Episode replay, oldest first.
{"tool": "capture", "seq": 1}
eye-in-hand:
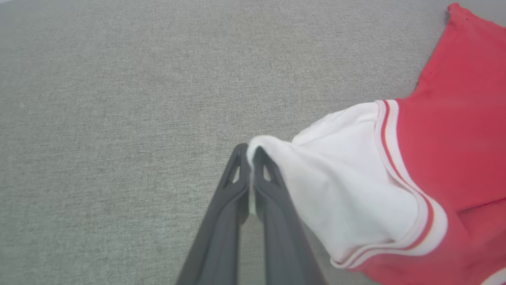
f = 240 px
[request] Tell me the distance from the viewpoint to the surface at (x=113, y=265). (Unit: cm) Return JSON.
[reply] {"answer_cm": 14.8}
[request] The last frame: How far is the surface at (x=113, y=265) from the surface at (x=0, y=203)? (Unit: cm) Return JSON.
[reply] {"answer_cm": 9.6}
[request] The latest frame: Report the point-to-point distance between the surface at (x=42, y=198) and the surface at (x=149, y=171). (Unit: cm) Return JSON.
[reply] {"answer_cm": 7.2}
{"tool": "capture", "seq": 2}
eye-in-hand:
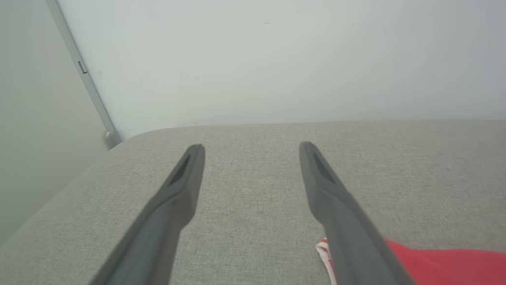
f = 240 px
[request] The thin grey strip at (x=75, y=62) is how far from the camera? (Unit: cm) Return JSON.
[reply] {"answer_cm": 68.5}
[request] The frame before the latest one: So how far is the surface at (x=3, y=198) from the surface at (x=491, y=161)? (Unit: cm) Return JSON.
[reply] {"answer_cm": 36.0}
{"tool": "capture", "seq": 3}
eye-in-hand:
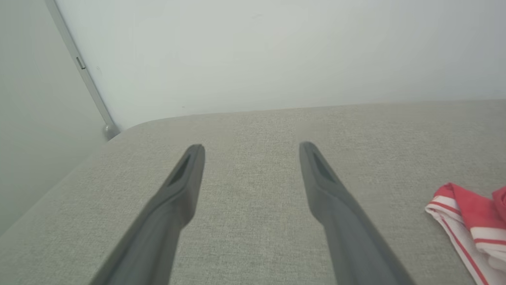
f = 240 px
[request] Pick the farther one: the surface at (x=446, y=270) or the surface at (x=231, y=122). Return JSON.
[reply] {"answer": "surface at (x=231, y=122)"}
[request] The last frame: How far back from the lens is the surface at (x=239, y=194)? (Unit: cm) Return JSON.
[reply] {"answer_cm": 27.9}
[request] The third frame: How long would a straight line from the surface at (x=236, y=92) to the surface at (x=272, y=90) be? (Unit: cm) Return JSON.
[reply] {"answer_cm": 10.8}
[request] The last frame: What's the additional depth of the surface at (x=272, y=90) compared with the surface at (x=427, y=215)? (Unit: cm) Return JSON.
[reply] {"answer_cm": 45.1}
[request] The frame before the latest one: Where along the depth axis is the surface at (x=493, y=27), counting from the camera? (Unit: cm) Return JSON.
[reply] {"answer_cm": 44.8}
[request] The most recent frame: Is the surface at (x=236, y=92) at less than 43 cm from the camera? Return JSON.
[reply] {"answer": false}
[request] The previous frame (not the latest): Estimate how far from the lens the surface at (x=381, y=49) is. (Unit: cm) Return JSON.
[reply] {"answer_cm": 51.9}
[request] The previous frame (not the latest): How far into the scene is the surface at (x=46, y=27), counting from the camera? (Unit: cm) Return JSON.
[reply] {"answer_cm": 60.0}
